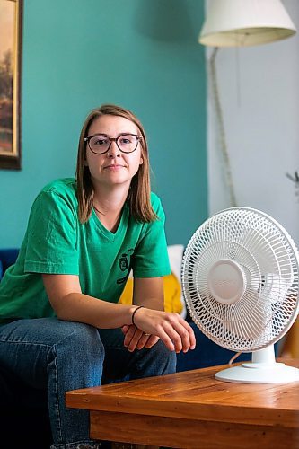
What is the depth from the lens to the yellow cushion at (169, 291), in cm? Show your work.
Edges: (120, 296), (184, 307)
True size across the view ≈ 23.3 cm
Size in pixels = √((184 − 120)² + (307 − 296)²) = 65 px
Focal length ≈ 1190 px
Depth = focal length × true size ÷ size in pixels = 1190 × 23.3 ÷ 65 = 426.6 cm
